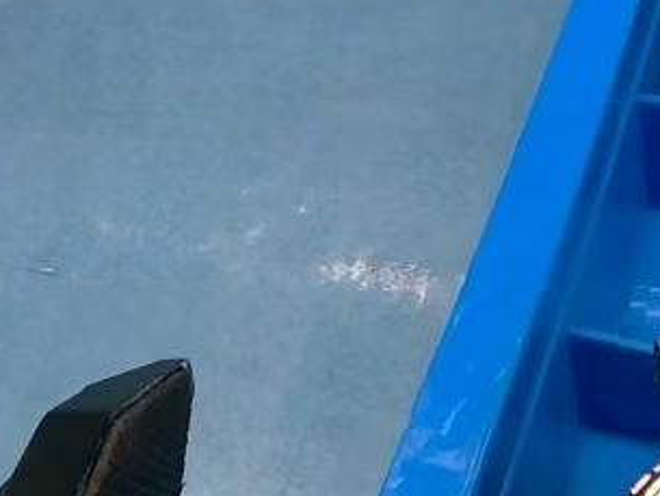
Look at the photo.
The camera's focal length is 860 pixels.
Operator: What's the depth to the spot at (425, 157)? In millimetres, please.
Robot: 234 mm
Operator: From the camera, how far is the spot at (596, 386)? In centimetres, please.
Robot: 15.2 cm
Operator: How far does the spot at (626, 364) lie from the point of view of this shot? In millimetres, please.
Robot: 143 mm
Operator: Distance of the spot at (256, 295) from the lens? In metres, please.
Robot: 0.222 m
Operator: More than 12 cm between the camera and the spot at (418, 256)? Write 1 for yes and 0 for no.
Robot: 1
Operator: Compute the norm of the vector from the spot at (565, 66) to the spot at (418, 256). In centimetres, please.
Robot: 7.1 cm
